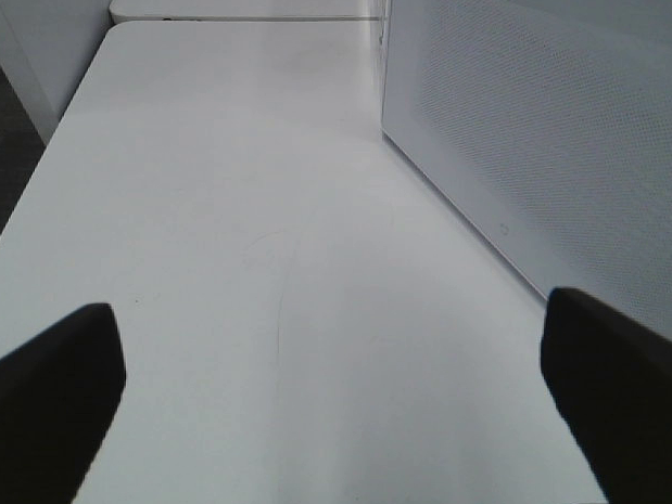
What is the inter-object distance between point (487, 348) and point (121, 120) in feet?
1.434

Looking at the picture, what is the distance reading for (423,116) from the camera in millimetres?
463

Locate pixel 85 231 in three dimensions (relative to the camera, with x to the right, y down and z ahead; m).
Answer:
(-0.222, -0.019, 0.477)

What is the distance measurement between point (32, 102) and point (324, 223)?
0.345 meters

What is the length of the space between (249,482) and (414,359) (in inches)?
5.48

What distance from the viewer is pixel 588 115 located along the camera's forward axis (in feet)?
1.015

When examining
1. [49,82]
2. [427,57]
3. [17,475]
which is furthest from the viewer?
[49,82]

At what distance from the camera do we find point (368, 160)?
0.527 m

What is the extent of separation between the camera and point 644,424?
0.089 metres

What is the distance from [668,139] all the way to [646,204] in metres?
0.041

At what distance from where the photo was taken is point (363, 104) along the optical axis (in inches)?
22.94

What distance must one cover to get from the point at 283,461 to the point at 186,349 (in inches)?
4.38

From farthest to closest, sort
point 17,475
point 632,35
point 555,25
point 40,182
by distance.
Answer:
point 40,182 > point 555,25 > point 632,35 > point 17,475

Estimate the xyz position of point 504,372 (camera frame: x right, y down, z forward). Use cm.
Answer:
(12.0, 8.6, 39.0)

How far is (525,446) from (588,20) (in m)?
0.262

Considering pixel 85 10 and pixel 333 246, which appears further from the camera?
pixel 85 10

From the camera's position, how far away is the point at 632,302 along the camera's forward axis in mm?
340

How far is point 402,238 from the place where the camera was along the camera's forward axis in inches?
18.32

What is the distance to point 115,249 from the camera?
0.463 metres

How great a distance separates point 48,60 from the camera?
560 mm

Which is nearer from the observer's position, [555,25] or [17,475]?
[17,475]

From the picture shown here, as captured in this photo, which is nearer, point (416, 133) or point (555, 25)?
point (555, 25)

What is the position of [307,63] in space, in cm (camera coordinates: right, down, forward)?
(-3.4, -22.6, 63.3)
